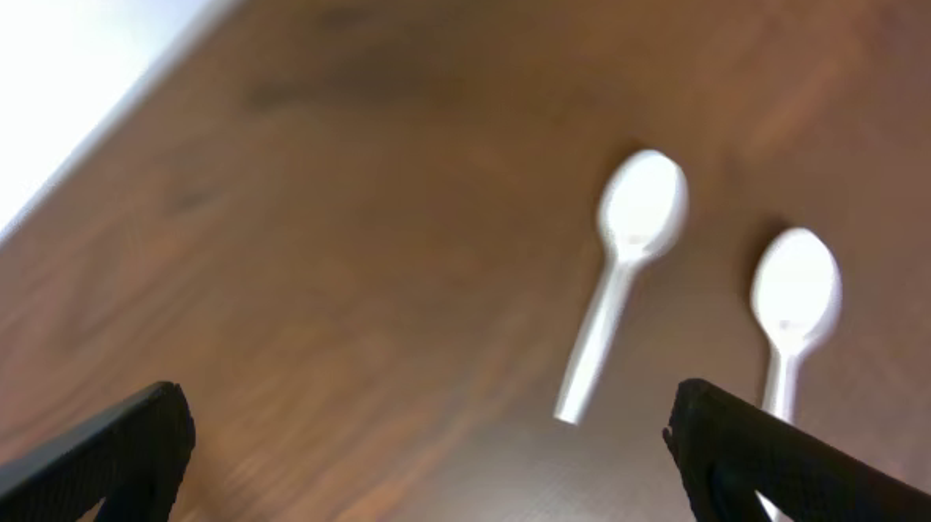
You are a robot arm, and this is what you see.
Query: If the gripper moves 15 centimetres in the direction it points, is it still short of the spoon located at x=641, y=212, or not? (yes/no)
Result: yes
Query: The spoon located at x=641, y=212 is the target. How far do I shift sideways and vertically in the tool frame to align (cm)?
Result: Move the gripper 13.3 centimetres right and 4.6 centimetres down.
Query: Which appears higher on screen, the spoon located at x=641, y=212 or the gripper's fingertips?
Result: The spoon located at x=641, y=212 is higher in the photo.
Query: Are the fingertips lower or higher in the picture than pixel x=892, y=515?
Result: The fingertips are higher in the picture.
